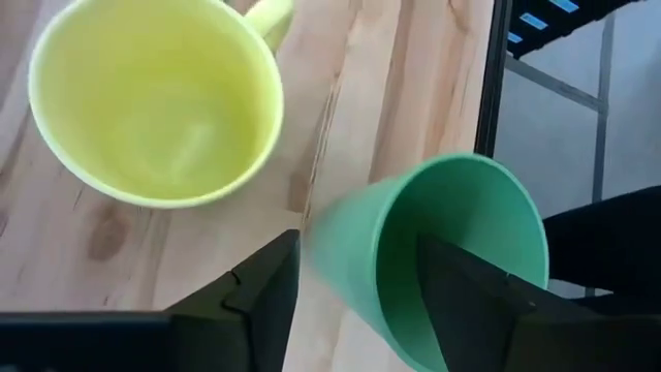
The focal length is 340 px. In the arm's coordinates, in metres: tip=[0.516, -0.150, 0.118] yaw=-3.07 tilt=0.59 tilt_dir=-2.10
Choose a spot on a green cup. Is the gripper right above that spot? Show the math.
Green cup: pixel (346, 246)
Spot straight below the gripper: (280, 238)
Gap right in the image ≈ 0.008 m
Gap up in the image ≈ -0.002 m
Image right, in the arm's axes = (cos(yaw), sin(yaw)) = (cos(-3.07), sin(-3.07)) = (-0.997, -0.072)
Image up, in the arm's axes = (-sin(yaw), cos(yaw)) = (0.072, -0.997)
Move = gap right × image right + gap up × image up = 0.008 × (-0.997, -0.072) + (-0.002) × (0.072, -0.997) = (-0.008, 0.001) m
Target = tip + move = (0.516, -0.150) + (-0.008, 0.001) = (0.508, -0.149) m
Length of the move = √((-0.008)² + 0.001²) = 0.008 m
Lined up (within 0.02 m)? 0.008 < 0.02, so yes
